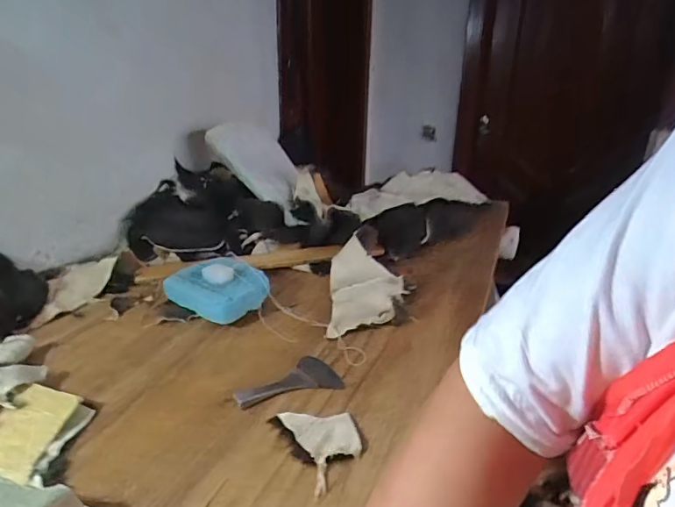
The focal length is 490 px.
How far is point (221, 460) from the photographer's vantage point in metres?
0.525

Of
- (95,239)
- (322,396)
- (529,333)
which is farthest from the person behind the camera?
(95,239)

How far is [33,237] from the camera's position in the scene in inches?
34.37

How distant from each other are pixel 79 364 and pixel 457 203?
90.8cm

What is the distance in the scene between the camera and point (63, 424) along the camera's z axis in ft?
1.831

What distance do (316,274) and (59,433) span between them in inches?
21.00

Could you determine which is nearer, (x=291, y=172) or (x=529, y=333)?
(x=529, y=333)

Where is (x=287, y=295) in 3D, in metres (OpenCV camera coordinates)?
(-0.092, 0.076, 0.891)

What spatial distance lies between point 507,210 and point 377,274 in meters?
0.700

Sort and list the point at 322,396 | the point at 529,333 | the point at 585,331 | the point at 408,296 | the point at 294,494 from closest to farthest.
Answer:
1. the point at 585,331
2. the point at 529,333
3. the point at 294,494
4. the point at 322,396
5. the point at 408,296

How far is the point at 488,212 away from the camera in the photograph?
4.399ft

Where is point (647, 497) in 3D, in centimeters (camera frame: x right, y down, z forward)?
(11.9, 9.4, 18.9)

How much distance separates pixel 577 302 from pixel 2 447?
0.583m

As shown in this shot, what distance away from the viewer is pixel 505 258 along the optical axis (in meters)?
1.263

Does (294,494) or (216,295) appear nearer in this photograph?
(294,494)

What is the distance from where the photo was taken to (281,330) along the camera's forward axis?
773 mm

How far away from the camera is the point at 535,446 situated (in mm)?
278

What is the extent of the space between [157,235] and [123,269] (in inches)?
6.95

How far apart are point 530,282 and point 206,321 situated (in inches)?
23.14

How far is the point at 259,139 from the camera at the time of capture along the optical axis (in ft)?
3.764

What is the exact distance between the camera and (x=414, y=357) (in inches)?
27.66

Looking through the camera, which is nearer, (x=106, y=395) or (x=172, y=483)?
(x=172, y=483)

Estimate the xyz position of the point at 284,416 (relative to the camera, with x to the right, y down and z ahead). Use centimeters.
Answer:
(-6.3, 19.2, 58.0)
